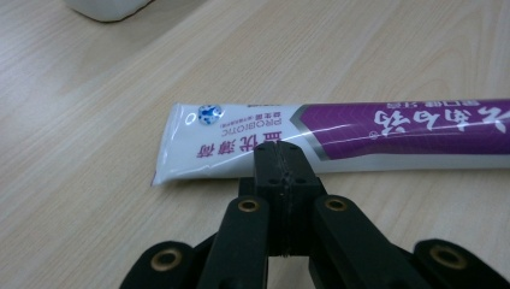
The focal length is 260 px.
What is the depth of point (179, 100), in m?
0.151
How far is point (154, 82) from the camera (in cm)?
15.9
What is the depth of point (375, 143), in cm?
11.0
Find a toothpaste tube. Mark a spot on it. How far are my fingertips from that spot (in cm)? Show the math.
Where the fingertips would meet: at (277, 162), depth ≈ 11.4 cm
Toothpaste tube: at (449, 134), depth ≈ 10.6 cm
Ahead = object depth - fingertip depth = 10.6 - 11.4 = -0.8 cm
Right of the fingertips ≈ 7.0 cm
Down from the fingertips ≈ -1.2 cm
Straight-line distance = sqrt(ahead^2 + right^2 + down^2) = sqrt((-0.8)^2 + 7.0^2 + (-1.2)^2) = 7.1 cm
